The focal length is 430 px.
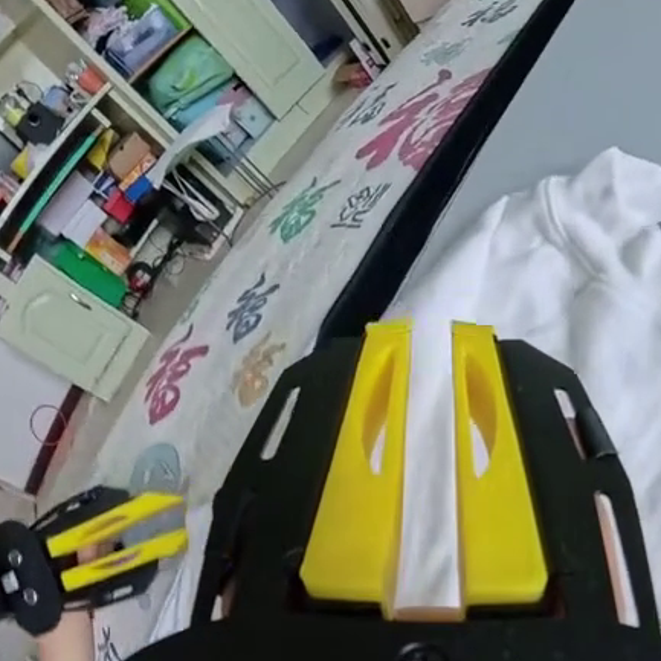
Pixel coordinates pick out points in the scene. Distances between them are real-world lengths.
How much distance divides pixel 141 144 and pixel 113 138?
274 millimetres

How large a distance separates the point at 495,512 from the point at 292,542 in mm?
35

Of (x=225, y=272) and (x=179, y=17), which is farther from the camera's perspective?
(x=179, y=17)

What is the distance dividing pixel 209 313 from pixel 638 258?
0.564 metres

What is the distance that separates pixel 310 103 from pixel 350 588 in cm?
293.0

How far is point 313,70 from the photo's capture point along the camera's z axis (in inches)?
100.32

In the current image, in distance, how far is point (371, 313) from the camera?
0.383 metres

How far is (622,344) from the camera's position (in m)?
0.206

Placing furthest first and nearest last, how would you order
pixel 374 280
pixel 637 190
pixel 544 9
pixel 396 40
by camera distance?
pixel 396 40, pixel 544 9, pixel 374 280, pixel 637 190

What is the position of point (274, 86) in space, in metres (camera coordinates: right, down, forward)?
(-0.399, -1.477, 2.424)

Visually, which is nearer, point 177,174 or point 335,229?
point 335,229

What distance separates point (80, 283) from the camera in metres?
2.280

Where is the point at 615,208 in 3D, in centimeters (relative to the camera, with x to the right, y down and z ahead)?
(19.0, -8.6, 24.2)

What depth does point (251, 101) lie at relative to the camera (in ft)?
7.966

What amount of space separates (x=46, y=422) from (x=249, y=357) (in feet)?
10.273

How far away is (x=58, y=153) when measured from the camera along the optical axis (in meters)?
2.086

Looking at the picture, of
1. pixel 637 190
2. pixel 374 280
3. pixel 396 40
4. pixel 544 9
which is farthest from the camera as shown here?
pixel 396 40

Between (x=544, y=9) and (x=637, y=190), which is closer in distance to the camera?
(x=637, y=190)

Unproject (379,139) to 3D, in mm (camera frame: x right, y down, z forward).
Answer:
(68, -301, 640)

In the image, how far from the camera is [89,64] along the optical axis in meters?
1.886

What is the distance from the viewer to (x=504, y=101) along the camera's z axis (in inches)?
18.28

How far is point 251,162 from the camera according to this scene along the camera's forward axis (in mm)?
2437

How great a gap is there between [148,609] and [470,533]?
503mm
